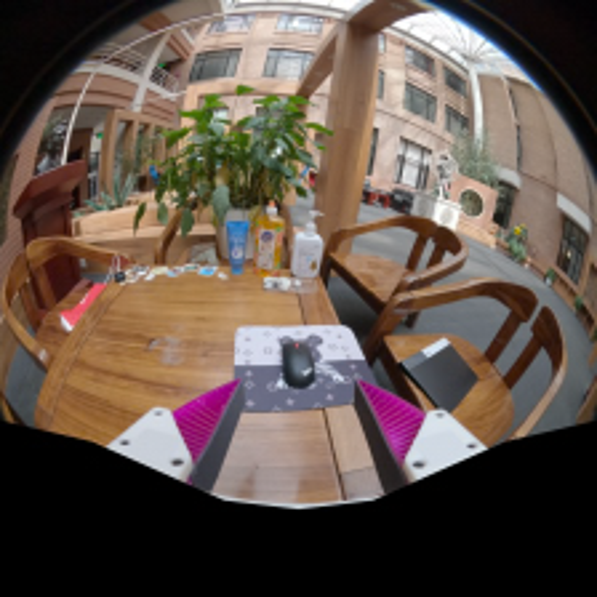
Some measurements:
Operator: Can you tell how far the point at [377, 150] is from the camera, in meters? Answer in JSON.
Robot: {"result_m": 5.467}
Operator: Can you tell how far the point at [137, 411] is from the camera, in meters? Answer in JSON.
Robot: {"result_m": 0.267}
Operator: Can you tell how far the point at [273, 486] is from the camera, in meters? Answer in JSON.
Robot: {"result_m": 0.222}
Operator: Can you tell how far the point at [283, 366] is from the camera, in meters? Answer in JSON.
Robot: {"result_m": 0.386}
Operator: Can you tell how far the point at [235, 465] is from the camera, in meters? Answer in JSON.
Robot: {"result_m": 0.241}
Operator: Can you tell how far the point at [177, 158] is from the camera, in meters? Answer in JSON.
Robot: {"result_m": 1.004}
